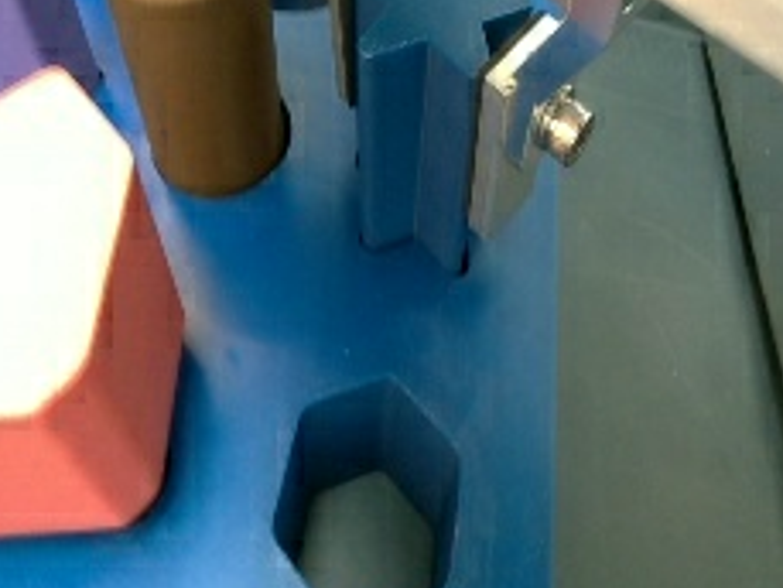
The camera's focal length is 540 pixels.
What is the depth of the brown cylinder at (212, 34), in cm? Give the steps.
Actual span ≈ 3.5 cm
Edge pixels: (128, 59), (270, 18)
Apparent span = √((270 − 128)² + (59 − 18)²) = 148 px
Distance from the camera = focal length × actual span / apparent span = 540 × 3.5 / 148 = 12.8 cm
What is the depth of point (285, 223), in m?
0.156
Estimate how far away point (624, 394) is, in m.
0.198
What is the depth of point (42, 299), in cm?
8.2
